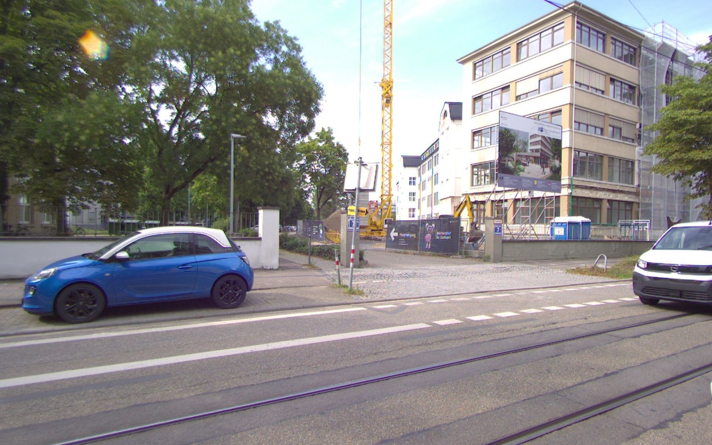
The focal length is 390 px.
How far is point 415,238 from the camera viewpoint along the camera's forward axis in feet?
74.8

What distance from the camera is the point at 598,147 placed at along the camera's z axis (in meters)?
38.4

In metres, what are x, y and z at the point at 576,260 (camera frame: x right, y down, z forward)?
(10.31, 1.72, 18.37)

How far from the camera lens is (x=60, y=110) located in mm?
14776

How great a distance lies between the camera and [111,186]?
16.7m

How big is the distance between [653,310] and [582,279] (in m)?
5.71

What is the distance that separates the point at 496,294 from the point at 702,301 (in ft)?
13.6

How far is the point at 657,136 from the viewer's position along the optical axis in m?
21.8

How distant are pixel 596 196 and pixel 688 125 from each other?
21974mm

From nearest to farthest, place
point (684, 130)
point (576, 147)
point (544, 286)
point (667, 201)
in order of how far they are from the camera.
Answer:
point (544, 286), point (684, 130), point (576, 147), point (667, 201)

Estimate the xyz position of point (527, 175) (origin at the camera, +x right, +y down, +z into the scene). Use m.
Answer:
(8.67, -2.28, 19.85)

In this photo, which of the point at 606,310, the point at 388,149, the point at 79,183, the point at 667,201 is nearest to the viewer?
the point at 606,310

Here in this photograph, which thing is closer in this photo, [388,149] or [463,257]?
[463,257]

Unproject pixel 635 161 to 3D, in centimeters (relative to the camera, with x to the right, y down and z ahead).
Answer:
(3008, -627, 4234)

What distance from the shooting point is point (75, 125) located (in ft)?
46.7

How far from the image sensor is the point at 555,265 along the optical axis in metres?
16.3

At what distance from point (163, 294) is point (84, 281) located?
1.17m

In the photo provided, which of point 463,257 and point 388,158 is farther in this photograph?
point 388,158

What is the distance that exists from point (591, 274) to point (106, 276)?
14.9 m

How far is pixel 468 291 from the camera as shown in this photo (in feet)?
31.3

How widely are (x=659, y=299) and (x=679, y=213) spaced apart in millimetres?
50916

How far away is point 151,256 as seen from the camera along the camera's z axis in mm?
6659

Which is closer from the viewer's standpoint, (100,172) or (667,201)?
(100,172)
